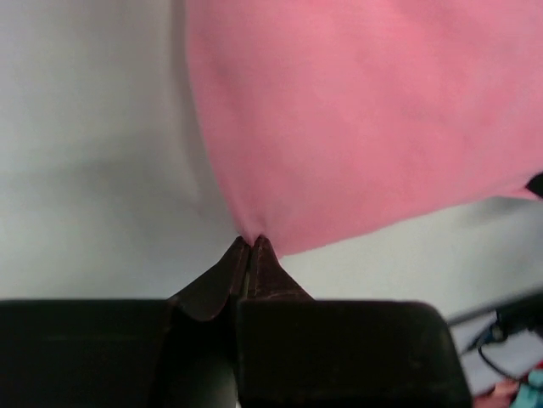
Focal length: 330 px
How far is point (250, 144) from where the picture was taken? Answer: I'd say 14cm.
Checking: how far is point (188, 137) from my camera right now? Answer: Approximately 14cm.
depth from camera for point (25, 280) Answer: Around 15cm.
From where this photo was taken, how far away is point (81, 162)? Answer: The camera is 13cm from point (81, 162).
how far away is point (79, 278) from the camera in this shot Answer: I'd say 16cm.
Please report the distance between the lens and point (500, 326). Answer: Somewhere near 40cm.
